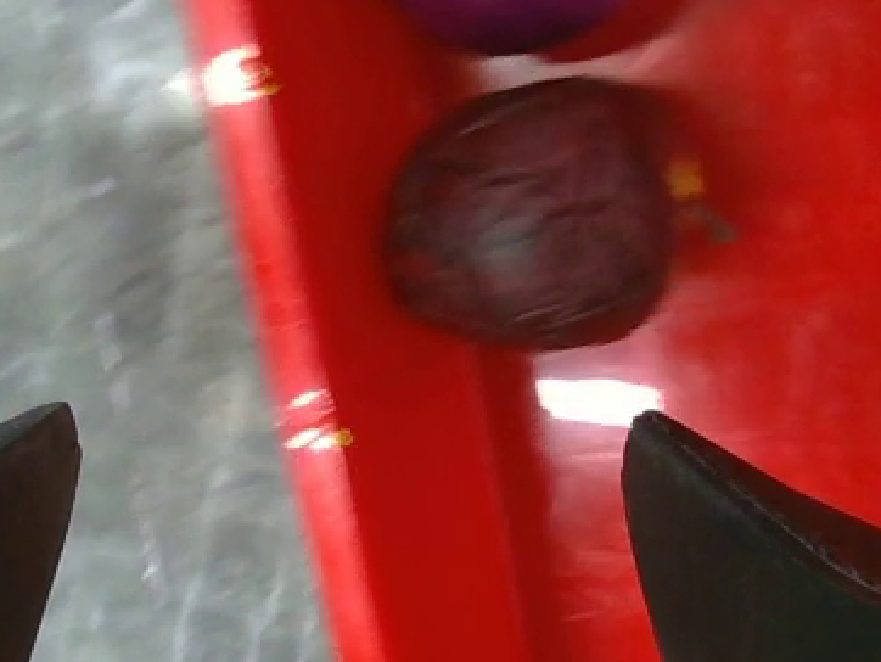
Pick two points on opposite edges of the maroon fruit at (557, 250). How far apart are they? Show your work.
Actual size ≈ 5.6 cm
Edges: (524, 83), (576, 346)
Size in the image = √((576 - 524)² + (346 - 83)²) = 268 px
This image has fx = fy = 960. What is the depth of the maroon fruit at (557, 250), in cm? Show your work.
Depth = focal length · actual size / size in the image = 960 · 5.6 / 268 = 20.1 cm
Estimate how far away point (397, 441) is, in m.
0.23
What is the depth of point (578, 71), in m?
0.24
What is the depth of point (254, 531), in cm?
31.8
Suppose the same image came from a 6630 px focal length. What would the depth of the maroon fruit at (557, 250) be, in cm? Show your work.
Depth = focal length · actual size / size in the image = 6630 · 5.6 / 268 = 138.5 cm
